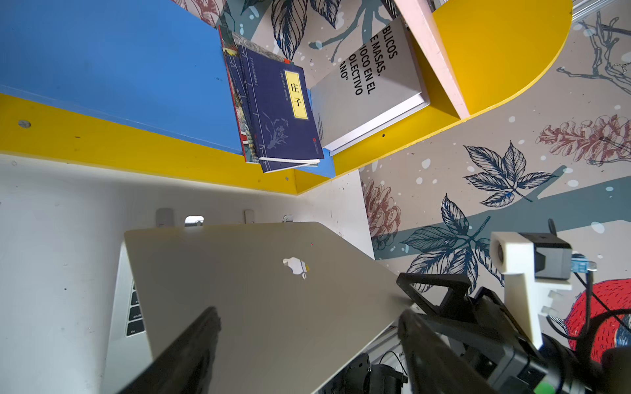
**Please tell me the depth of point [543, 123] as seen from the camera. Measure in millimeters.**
About 595 mm.

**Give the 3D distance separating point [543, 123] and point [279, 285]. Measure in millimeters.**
About 798 mm.

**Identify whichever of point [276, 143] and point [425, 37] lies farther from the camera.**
Point [276, 143].

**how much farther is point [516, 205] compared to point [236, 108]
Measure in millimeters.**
About 265 mm.

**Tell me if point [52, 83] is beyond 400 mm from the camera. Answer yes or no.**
No.

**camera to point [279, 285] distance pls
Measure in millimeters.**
About 224 mm.

